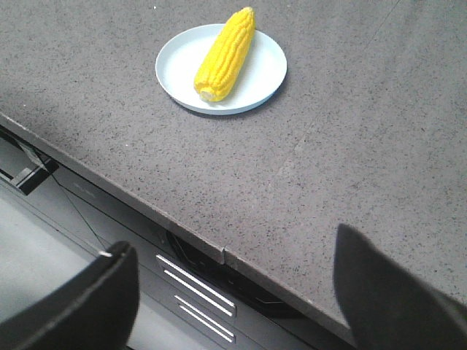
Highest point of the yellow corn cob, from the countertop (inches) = 2.0
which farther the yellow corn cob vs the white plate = white plate
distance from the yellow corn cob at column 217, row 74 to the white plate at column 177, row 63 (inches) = 4.0
